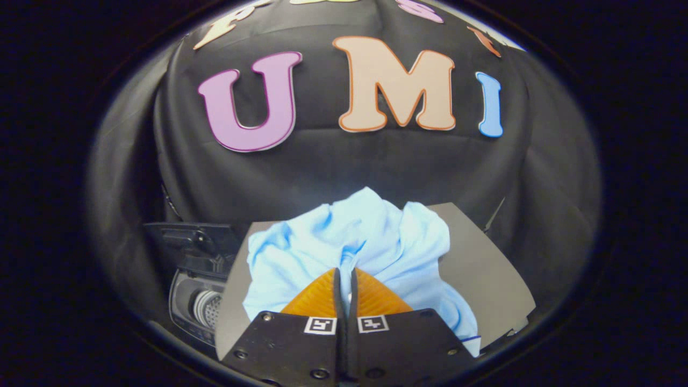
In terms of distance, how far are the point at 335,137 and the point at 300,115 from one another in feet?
0.345

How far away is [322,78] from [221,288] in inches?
26.46

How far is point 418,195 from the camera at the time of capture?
21.39 inches

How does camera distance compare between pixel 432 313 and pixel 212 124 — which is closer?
pixel 432 313

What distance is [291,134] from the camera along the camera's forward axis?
0.387 metres

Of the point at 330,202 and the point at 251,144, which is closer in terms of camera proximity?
the point at 251,144

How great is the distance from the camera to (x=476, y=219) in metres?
0.680

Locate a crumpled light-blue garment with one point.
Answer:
[387, 242]

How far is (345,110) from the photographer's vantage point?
14.06 inches

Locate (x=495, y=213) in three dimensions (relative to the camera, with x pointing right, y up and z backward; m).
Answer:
(0.816, -0.079, -0.717)

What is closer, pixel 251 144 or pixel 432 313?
pixel 432 313

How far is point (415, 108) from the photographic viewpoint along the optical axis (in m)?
0.360

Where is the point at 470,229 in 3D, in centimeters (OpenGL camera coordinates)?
(22.3, -6.1, -26.3)

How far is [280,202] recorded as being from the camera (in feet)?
1.689

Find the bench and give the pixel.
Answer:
[484,269]

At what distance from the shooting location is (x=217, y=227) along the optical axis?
271 millimetres

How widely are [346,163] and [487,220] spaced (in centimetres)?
82.9

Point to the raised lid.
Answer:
[188, 239]

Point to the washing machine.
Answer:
(195, 301)

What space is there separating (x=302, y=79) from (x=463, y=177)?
1.942 ft

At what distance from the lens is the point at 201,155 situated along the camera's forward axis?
0.379 meters
